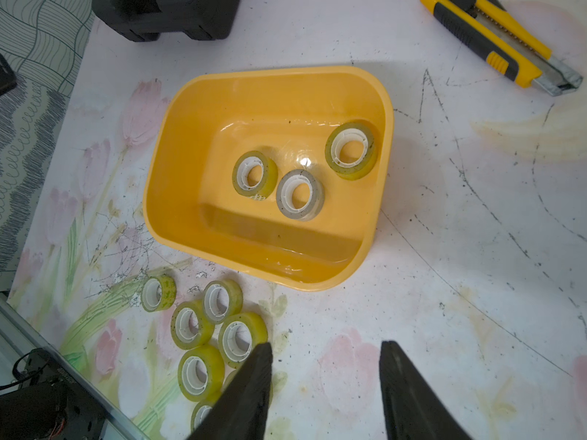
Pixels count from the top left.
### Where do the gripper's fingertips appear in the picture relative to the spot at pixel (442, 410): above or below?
above

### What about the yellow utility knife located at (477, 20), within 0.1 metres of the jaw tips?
nope

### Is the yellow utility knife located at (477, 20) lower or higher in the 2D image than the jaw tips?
higher

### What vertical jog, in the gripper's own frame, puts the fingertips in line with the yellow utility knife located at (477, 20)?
0.134 metres up

